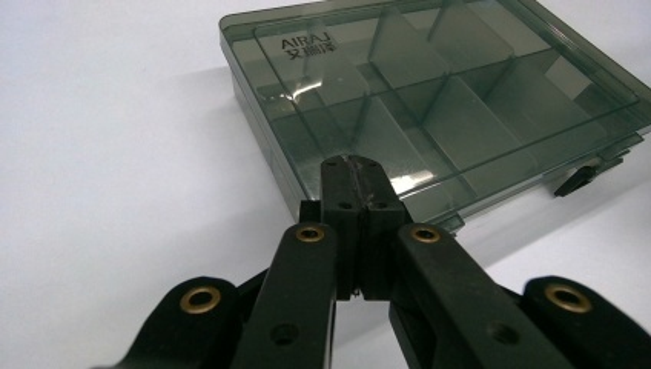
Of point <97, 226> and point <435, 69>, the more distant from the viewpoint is point <435, 69>.
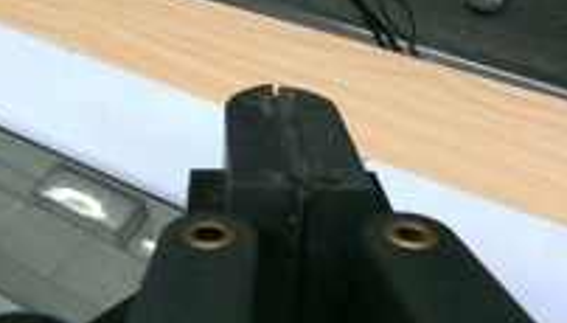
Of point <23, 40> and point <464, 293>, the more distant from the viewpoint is point <23, 40>.
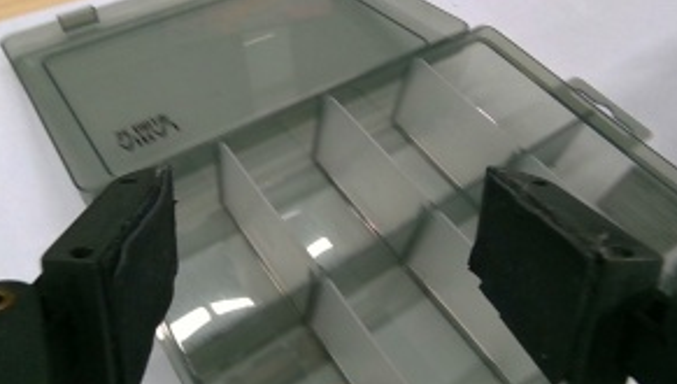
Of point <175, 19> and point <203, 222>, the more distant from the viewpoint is point <175, 19>.
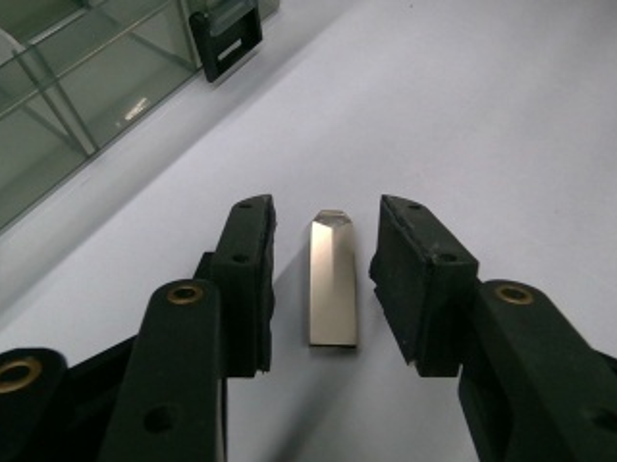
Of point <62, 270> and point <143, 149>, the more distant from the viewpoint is point <143, 149>.
